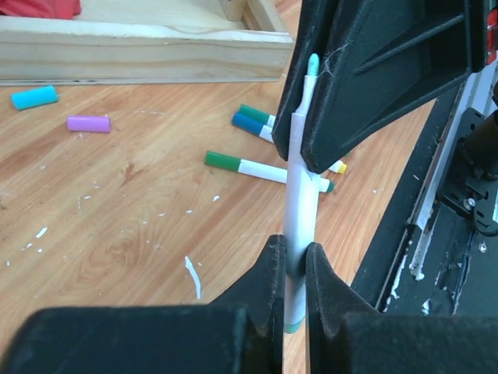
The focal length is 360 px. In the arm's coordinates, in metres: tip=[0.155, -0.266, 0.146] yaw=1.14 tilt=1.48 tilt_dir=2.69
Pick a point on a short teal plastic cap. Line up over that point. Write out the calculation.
Short teal plastic cap: pixel (33, 98)
Where the gripper would land: (297, 248)
Gap right in the picture ~ -0.186 m
Gap up in the picture ~ 0.156 m
Picture right, in the arm's axes = (cos(yaw), sin(yaw)) = (cos(1.14), sin(1.14)) = (0.418, 0.909)
Picture up, in the arm's axes = (-sin(yaw), cos(yaw)) = (-0.909, 0.418)
Move = gap right * picture right + gap up * picture up = -0.186 * (0.418, 0.909) + 0.156 * (-0.909, 0.418) = (-0.220, -0.104) m
Target = tip + move = (0.155, -0.266) + (-0.220, -0.104) = (-0.065, -0.370) m
Distance to move = sqrt((-0.220)**2 + (-0.104)**2) = 0.243 m
Lined up to begin with (within 0.02 m)? 0.243 >= 0.02, so no
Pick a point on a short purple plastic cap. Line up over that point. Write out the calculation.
Short purple plastic cap: pixel (89, 123)
Where the gripper would land: (297, 248)
Gap right in the picture ~ -0.142 m
Gap up in the picture ~ 0.145 m
Picture right, in the arm's axes = (cos(yaw), sin(yaw)) = (cos(1.14), sin(1.14)) = (0.418, 0.909)
Picture up, in the arm's axes = (-sin(yaw), cos(yaw)) = (-0.909, 0.418)
Move = gap right * picture right + gap up * picture up = -0.142 * (0.418, 0.909) + 0.145 * (-0.909, 0.418) = (-0.191, -0.068) m
Target = tip + move = (0.155, -0.266) + (-0.191, -0.068) = (-0.036, -0.334) m
Distance to move = sqrt((-0.191)**2 + (-0.068)**2) = 0.203 m
Lined up to begin with (within 0.02 m)? 0.203 >= 0.02, so no
